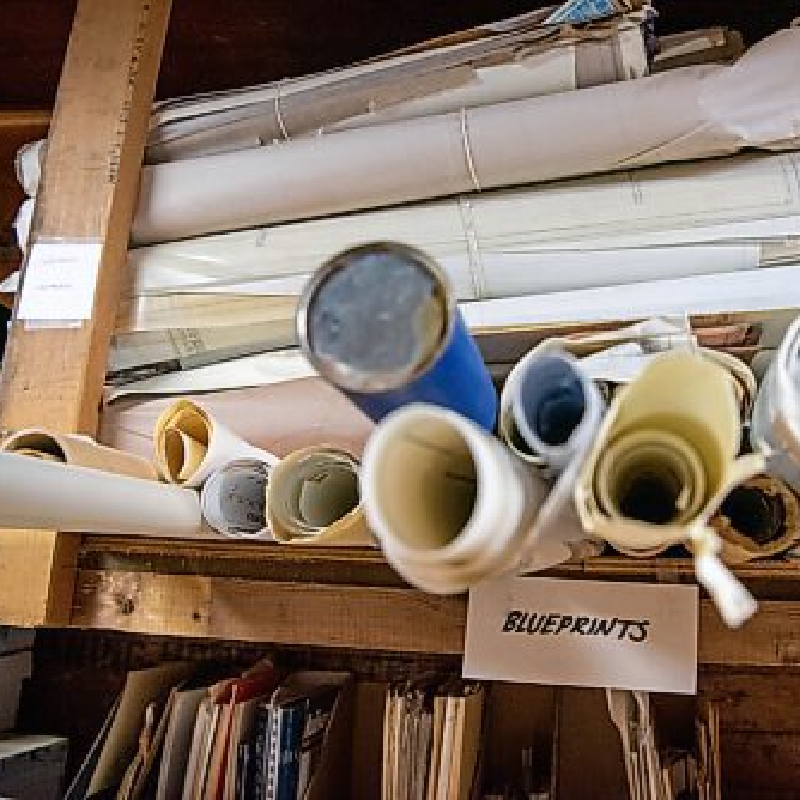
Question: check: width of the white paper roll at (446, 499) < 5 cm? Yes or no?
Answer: No.

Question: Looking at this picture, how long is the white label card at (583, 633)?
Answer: Approximately 18.3 cm.

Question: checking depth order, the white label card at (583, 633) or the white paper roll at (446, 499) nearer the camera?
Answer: The white paper roll.

